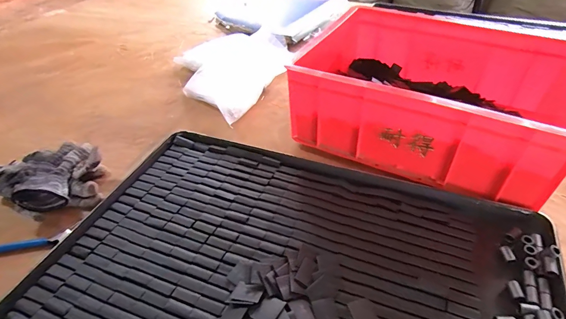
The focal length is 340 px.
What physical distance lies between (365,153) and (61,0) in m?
1.284

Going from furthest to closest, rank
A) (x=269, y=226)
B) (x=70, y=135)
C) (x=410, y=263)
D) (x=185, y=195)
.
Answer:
(x=70, y=135), (x=185, y=195), (x=269, y=226), (x=410, y=263)

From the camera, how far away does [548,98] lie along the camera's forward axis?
591 mm

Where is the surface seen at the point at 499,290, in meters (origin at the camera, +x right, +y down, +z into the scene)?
(0.257, 0.155, 0.388)

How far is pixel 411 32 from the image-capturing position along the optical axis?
0.654 m

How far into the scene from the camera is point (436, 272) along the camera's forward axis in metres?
0.399

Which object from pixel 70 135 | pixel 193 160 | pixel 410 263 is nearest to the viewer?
pixel 410 263

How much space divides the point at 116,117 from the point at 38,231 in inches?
11.05

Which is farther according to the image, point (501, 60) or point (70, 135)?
point (70, 135)

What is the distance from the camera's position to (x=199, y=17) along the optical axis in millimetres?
1097

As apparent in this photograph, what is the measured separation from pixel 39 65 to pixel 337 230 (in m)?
0.867

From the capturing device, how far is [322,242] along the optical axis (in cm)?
44.2

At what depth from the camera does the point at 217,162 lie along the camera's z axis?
566 millimetres

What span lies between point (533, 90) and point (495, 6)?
1816 mm

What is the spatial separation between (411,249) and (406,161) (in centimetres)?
14.1

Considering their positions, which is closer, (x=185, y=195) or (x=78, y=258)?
(x=78, y=258)

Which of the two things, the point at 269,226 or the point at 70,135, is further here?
the point at 70,135

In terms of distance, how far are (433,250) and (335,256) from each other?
0.414 ft

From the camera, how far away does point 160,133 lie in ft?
2.185

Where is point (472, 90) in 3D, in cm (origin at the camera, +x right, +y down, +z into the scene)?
(38.1, -13.8, 66.7)

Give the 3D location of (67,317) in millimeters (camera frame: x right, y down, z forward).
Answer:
(-239, 176, 390)

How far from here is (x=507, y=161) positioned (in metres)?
0.423

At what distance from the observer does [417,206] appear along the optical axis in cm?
47.3
